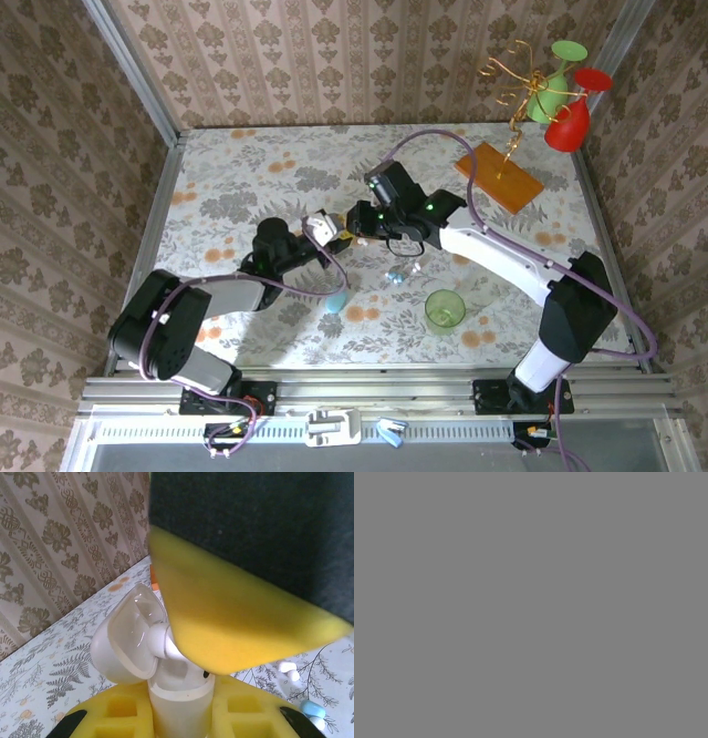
<question>The spot at pixel (x=51, y=660) from the white charging case at (x=180, y=701), distance? No need to be exact.</question>
<answer>40 centimeters</answer>
<question>The spot at pixel (x=105, y=509) and the white charging case at (x=180, y=701): which one is nearer to the camera?</question>
<answer>The white charging case at (x=180, y=701)</answer>
<question>Which one's nearer, the spot at pixel (x=40, y=482) or the spot at pixel (x=287, y=698)?</question>
<answer>The spot at pixel (x=287, y=698)</answer>
